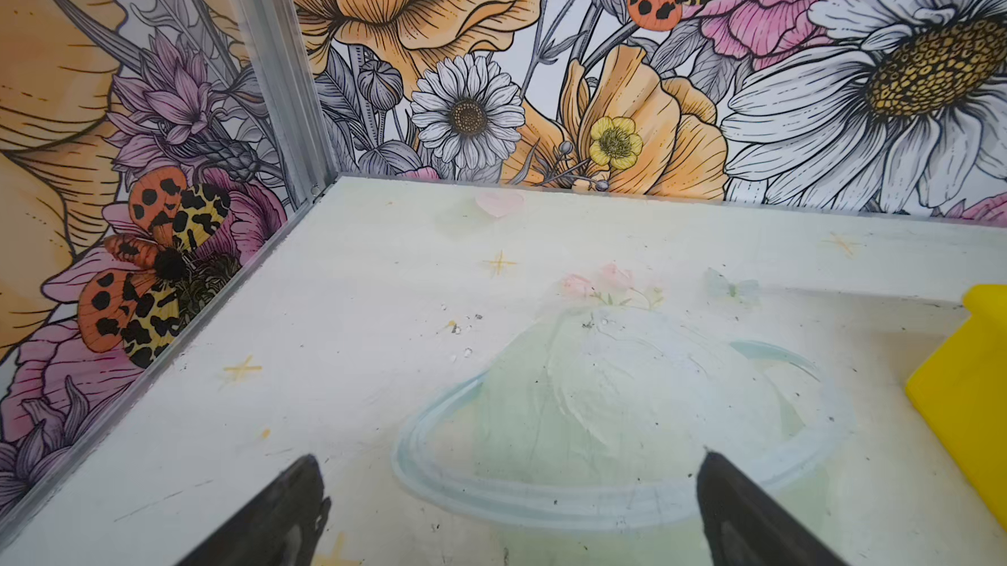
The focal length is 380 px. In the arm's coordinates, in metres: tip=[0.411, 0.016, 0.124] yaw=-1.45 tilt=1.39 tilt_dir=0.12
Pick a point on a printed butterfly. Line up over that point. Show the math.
Printed butterfly: at (130, 312)
Going straight down, the gripper lands: below the picture
Error right in the picture ≈ -0.284 m
Error up in the picture ≈ 0.167 m
Picture right, in the arm's axes = (cos(yaw), sin(yaw)) = (cos(-1.45), sin(-1.45)) = (0.121, -0.993)
Picture up, in the arm's axes = (-sin(yaw), cos(yaw)) = (0.993, 0.121)
Move = error right × picture right + error up × picture up = -0.284 × (0.121, -0.993) + 0.167 × (0.993, 0.121) = (0.131, 0.302) m
Goal = tip + move = (0.411, 0.016) + (0.131, 0.302) = (0.542, 0.318) m
Distance to move = √(0.131² + 0.302²) = 0.329 m
Already lined up (within 0.02 m)? 0.329 ≥ 0.02, so no
